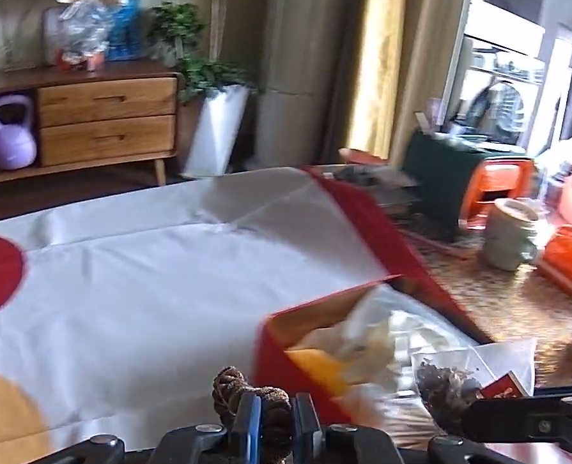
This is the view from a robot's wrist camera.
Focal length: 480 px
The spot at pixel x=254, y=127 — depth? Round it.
roughly 199 centimeters

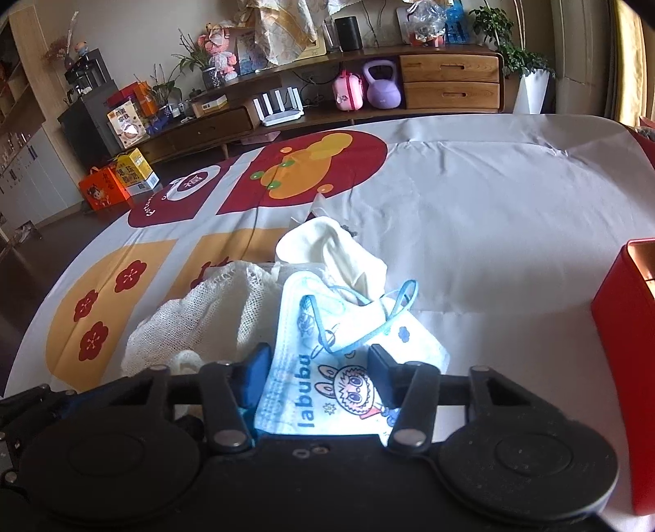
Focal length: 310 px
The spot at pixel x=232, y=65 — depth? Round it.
roughly 140 centimeters

